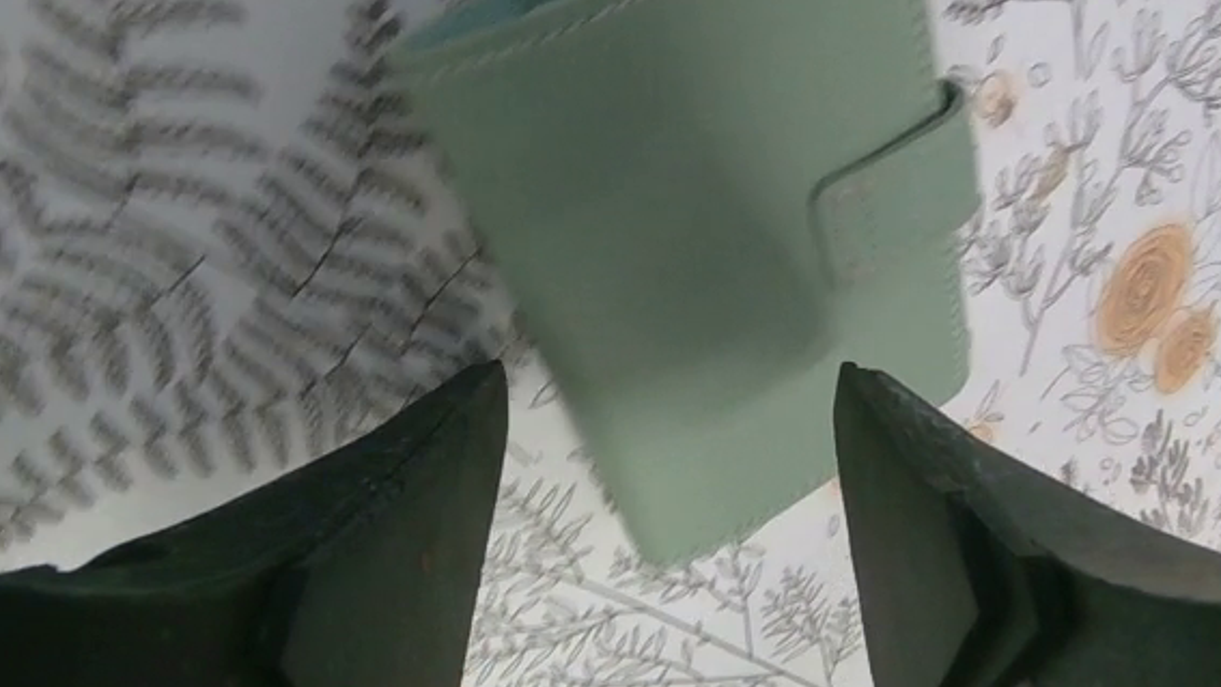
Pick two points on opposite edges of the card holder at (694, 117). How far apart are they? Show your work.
Actual span ≈ 7.9 cm
Edges: (521, 311), (958, 90)
Span in pixels = √((958 - 521)² + (311 - 90)²) = 490 px
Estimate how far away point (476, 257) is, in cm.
14.3
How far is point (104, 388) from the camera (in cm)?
12.2
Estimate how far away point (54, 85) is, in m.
0.106
